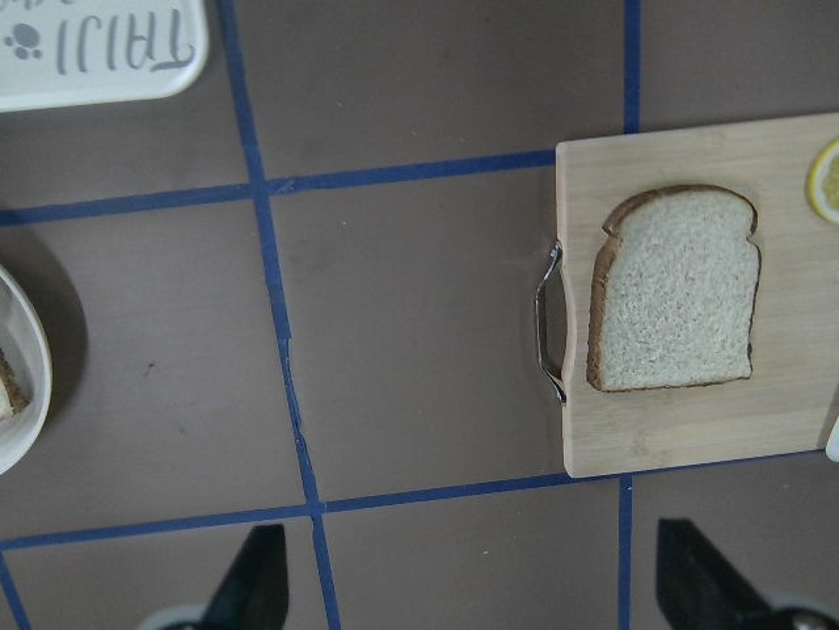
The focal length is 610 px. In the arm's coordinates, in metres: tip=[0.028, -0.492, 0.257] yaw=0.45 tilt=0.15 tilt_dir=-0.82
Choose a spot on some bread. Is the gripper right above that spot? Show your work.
Bread: pixel (677, 265)
Spot straight below the gripper: (422, 304)
Error right in the image ≈ 0.160 m
Error up in the image ≈ 0.026 m
Image right, in the arm's axes = (cos(yaw), sin(yaw)) = (cos(0.45), sin(0.45)) = (0.900, 0.435)
Image up, in the arm's axes = (-sin(yaw), cos(yaw)) = (-0.435, 0.900)
Move = error right × image right + error up × image up = 0.160 × (0.900, 0.435) + 0.026 × (-0.435, 0.900) = (0.133, 0.093) m
Goal = tip + move = (0.028, -0.492) + (0.133, 0.093) = (0.161, -0.399) m
Distance to move = √(0.133² + 0.093²) = 0.162 m
Lined up (within 0.02 m)? 0.162 ≥ 0.02, so no
